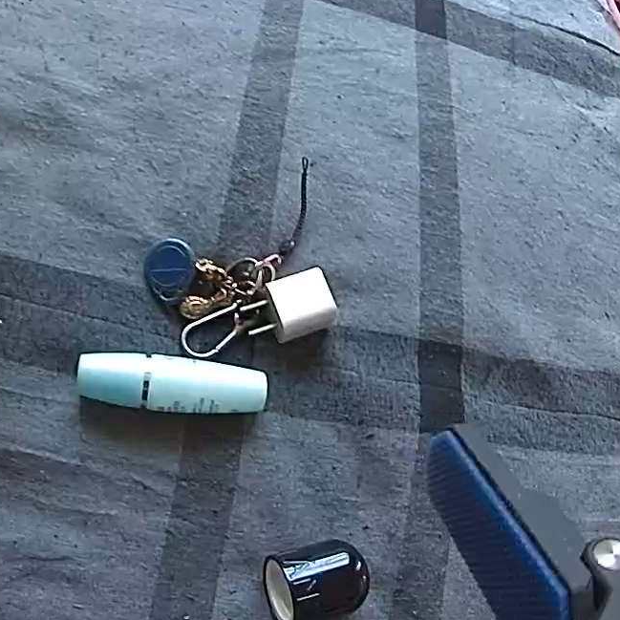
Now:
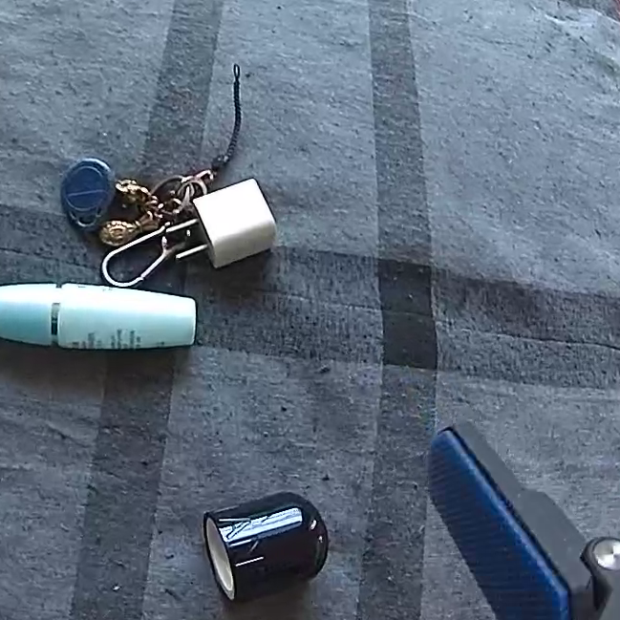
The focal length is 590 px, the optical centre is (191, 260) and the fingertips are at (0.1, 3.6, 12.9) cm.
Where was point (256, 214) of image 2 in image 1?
[321, 301]
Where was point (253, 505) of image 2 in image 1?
[308, 549]
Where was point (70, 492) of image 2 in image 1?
[150, 535]
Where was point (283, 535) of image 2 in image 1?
[335, 575]
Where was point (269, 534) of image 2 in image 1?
[325, 574]
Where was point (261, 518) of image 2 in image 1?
[317, 560]
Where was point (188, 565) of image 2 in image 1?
[248, 599]
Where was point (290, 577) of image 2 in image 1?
[336, 610]
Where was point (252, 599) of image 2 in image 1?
out of view
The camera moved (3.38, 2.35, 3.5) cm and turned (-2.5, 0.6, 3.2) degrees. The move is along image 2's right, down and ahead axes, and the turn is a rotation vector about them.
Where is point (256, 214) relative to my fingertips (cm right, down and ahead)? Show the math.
Same point in image 1: (321, 301)
Lens distortion: small
Corrected for the turn = (321, 301) rotated by (2.5, -0.6, -3.2) degrees = (316, 268)
Shift in x = 316 - 256 = 60 px
Pixels from centre = 316 - 191 = 125 px
Depth = (focal length × move right - pixels from centre × move ahead) / shift = (590 × 3.38 - 125 × 3.5) / 60 = (1994.2 - 437.5) / 60 = 1556.7 / 60 = 25.9 cm
Right of the camera = (x - centre x) × depth / focal length = (256 - 191) × 25.9 / 590 = 2.9 cm
Down from the camera = (y - centre y) × depth / focal length = (214 - 260) × 25.9 / 590 = -2.0 cm
Offset = (right, down, depth) - fingertips = (2.9, -2.0, 25.9) - (0.1, 3.6, 12.9) = (2.8, -5.6, 13.0) cm
Between the fingers? no
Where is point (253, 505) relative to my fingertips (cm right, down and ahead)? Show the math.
Same point in image 1: (308, 549)
Lens distortion: too large to triangulate
Estimated depth ≈ 20.5 cm
Right of the camera ≈ 2.3 cm
Down from the camera ≈ 9.1 cm
Offset = (right, down, depth) - fingertips = (2.3, 9.1, 20.5) - (0.1, 3.6, 12.9) = (2.2, 5.5, 7.6) cm
Between the fingers? no
